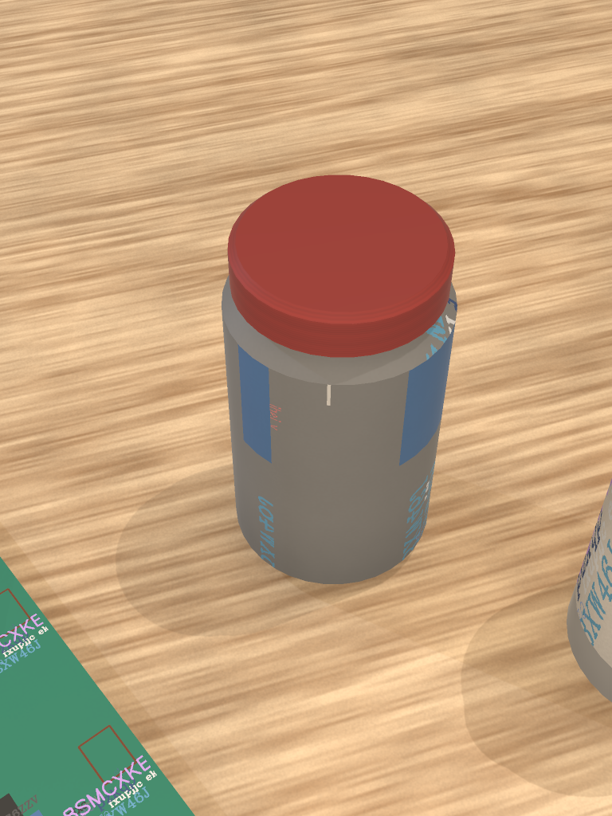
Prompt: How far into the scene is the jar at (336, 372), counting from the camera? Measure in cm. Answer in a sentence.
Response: The jar at (336, 372) lies at roughly 26.6 cm from the camera.

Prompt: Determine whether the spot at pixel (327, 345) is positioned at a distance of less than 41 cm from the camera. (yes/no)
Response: yes

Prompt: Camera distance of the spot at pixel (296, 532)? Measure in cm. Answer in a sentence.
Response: The camera depth at the spot at pixel (296, 532) is 31.5 cm.

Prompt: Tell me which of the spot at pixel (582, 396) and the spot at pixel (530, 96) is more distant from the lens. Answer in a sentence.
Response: Between the spot at pixel (582, 396) and the spot at pixel (530, 96), the more distant from the lens is the spot at pixel (530, 96).

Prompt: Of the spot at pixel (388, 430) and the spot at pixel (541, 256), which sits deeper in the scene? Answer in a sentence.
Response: Of the spot at pixel (388, 430) and the spot at pixel (541, 256), the one with the larger depth is the spot at pixel (541, 256).

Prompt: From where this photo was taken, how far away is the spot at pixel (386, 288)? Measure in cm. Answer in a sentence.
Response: The picture puts the spot at pixel (386, 288) at a depth of 25.9 cm.

